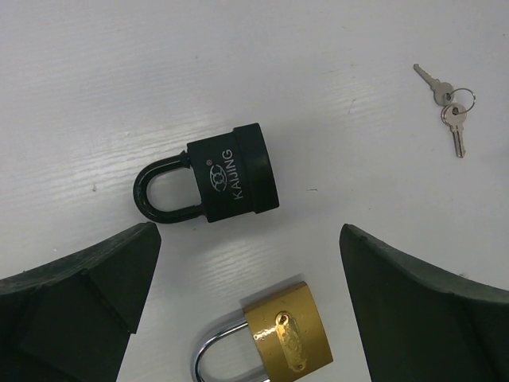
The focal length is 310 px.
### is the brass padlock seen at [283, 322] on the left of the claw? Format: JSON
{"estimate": false}

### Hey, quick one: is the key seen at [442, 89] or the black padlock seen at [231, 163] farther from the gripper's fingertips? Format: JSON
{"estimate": "key"}

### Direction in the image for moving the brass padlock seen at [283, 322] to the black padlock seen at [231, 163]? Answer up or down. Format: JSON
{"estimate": "up"}

